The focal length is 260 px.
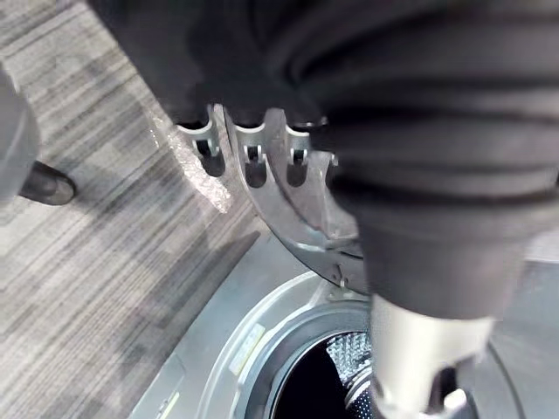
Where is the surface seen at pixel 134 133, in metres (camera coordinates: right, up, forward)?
(-0.325, 0.175, 0.565)

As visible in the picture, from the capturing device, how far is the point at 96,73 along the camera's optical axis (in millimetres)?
516

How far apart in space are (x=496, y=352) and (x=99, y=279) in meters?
0.668

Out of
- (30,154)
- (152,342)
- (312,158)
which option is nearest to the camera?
(30,154)

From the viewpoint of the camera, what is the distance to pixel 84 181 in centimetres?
51.8

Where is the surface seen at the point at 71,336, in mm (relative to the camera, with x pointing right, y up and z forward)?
(-429, -241, 521)

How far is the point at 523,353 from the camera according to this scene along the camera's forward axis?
0.268 metres

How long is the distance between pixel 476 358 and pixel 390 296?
0.025 metres

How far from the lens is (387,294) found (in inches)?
2.52

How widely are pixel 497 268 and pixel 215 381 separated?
561 mm

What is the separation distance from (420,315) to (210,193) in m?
0.663

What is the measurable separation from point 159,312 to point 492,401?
2.045 ft

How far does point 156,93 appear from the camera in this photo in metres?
0.096

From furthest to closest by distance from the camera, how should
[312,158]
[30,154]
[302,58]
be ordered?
[312,158], [30,154], [302,58]

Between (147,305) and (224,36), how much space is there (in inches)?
26.41

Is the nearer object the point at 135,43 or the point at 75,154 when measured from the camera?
the point at 135,43

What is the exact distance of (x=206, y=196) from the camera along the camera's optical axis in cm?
67.0

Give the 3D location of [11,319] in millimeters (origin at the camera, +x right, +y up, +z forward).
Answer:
(-494, -186, 465)

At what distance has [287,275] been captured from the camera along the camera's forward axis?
565mm

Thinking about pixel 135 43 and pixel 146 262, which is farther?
pixel 146 262

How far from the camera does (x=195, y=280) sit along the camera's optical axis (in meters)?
0.668

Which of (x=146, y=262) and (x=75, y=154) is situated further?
(x=146, y=262)

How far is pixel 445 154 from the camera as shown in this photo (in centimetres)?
4.7
